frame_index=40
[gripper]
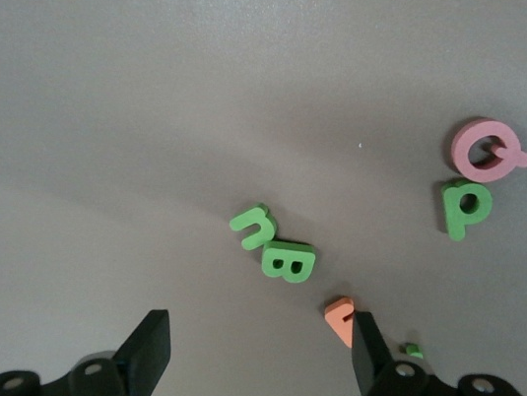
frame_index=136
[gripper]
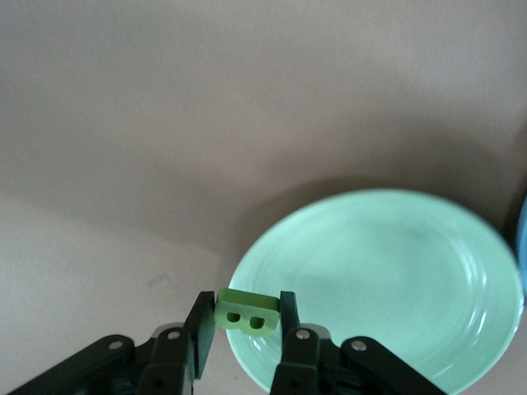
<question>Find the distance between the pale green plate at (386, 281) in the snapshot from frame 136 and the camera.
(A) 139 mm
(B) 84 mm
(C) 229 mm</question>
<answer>(C)</answer>
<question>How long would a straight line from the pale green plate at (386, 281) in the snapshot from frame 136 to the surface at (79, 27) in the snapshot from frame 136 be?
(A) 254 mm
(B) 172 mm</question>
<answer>(A)</answer>
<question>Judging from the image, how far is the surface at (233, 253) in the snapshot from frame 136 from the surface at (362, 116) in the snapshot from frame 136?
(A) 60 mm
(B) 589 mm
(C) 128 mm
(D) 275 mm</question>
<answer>(C)</answer>
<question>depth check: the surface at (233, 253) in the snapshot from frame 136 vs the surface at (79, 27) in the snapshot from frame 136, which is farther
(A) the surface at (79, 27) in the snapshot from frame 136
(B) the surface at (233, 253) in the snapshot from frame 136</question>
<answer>(B)</answer>
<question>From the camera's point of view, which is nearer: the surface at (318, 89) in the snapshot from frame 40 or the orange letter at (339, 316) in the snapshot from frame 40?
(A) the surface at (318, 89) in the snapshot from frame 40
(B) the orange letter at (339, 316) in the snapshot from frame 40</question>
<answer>(A)</answer>
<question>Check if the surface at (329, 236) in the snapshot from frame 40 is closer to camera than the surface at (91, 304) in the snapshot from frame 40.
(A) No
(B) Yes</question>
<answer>(B)</answer>
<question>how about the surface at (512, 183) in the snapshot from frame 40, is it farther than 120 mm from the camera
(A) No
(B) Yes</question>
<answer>(B)</answer>
